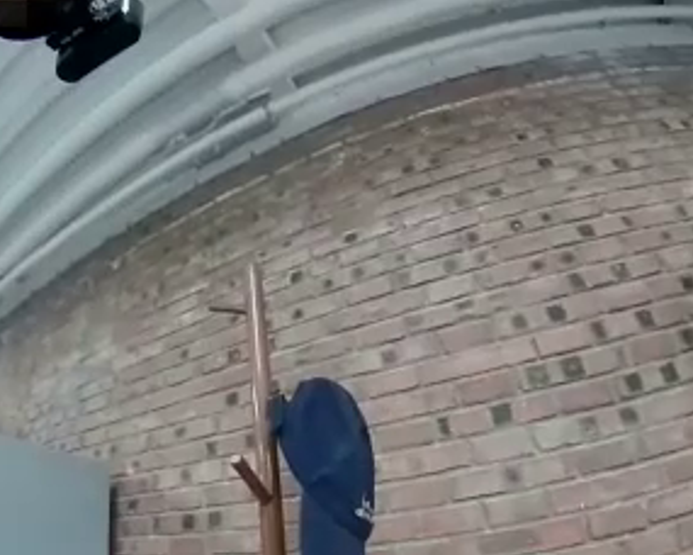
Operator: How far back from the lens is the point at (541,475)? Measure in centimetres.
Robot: roughly 60.2 centimetres
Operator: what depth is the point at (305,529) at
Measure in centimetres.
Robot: roughly 32.9 centimetres
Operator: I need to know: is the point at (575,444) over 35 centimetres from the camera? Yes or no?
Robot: yes
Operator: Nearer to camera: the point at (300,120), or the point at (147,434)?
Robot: the point at (147,434)
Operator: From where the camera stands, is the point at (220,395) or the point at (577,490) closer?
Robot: the point at (577,490)
